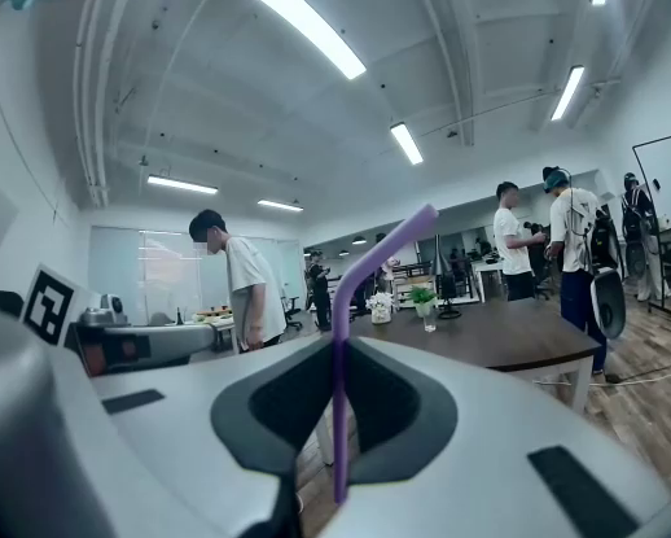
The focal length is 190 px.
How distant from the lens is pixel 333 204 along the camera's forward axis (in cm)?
546.8

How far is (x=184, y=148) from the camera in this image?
2.750 meters

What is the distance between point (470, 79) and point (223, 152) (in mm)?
4456

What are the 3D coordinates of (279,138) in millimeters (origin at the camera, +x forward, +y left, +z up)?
(3124, 1088, 2415)

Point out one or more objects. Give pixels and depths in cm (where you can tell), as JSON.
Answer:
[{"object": "cup", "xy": [428, 319], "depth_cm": 93.8}, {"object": "straw", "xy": [340, 399]}]

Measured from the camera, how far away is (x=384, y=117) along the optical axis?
2.733 m

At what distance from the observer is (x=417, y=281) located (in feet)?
11.831

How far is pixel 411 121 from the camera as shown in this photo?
2790 millimetres

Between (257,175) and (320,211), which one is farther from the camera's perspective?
(320,211)

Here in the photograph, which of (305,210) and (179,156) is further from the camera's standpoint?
(305,210)

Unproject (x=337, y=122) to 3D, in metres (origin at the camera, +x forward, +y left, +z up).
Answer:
(2.856, -0.009, 2.534)

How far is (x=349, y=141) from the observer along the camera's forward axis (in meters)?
3.416

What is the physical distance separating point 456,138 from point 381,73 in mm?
2300

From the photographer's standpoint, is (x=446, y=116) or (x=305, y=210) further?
(x=305, y=210)

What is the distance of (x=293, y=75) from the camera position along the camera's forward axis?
1.866 m

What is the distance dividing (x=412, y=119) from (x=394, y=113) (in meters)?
0.399

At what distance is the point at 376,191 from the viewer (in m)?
4.660

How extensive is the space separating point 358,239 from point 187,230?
425.9cm
